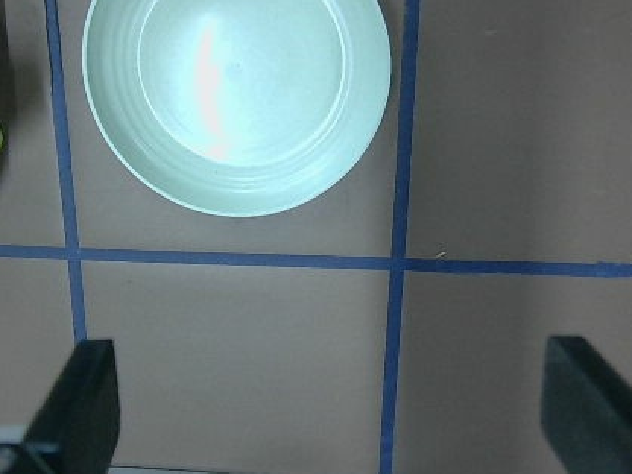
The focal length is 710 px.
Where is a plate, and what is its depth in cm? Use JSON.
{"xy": [237, 47], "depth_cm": 46.7}
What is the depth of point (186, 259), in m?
0.52
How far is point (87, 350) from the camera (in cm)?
13.7
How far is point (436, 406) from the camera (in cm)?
54.0
